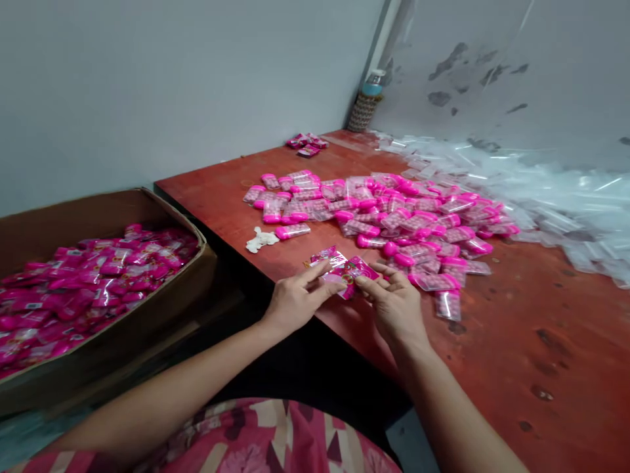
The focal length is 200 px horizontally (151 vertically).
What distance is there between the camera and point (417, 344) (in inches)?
9.17

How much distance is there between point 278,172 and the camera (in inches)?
23.60

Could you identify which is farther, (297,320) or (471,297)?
(471,297)

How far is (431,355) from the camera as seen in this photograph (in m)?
0.229

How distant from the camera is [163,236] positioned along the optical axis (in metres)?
0.547

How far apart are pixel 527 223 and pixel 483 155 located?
1.207ft

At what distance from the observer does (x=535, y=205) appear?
0.573m

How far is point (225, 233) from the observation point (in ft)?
1.361

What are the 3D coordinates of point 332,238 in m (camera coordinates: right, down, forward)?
(0.035, 0.004, 0.441)

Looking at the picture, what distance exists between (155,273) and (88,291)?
12.5cm

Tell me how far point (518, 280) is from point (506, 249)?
0.103 m

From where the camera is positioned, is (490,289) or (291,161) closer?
(490,289)

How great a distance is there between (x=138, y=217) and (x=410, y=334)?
2.257 ft

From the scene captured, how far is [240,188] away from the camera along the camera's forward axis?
52.4 cm

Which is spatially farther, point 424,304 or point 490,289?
point 490,289

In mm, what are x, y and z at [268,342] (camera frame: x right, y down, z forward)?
(-55, 160, 232)

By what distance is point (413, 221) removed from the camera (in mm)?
425

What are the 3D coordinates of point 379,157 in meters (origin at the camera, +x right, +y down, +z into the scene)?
(0.226, -0.377, 0.743)

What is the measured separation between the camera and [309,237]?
43.4 cm

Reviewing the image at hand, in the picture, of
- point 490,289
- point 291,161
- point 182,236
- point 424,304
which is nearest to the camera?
point 424,304

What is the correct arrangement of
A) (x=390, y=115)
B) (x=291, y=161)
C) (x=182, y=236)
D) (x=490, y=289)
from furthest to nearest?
(x=390, y=115), (x=291, y=161), (x=182, y=236), (x=490, y=289)

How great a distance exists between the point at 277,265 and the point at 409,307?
0.224m

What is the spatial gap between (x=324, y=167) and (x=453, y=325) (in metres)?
0.599
